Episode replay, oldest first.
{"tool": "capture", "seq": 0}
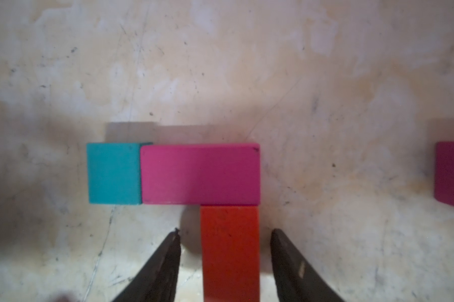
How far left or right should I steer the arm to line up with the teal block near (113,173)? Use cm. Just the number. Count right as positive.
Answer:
-5.6
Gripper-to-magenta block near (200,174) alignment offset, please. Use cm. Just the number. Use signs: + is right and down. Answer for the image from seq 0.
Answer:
-1.1, -4.0
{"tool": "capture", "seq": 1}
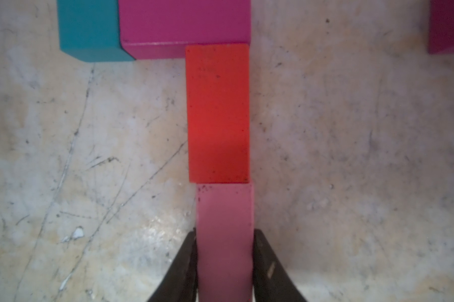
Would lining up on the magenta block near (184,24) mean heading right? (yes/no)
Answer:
no
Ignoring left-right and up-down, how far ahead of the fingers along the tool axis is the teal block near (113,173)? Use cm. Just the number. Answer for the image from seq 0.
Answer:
1.0
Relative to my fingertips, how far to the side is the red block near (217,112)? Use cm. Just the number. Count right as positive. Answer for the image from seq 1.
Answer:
-0.3
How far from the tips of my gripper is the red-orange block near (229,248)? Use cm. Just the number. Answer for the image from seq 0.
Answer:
1.1
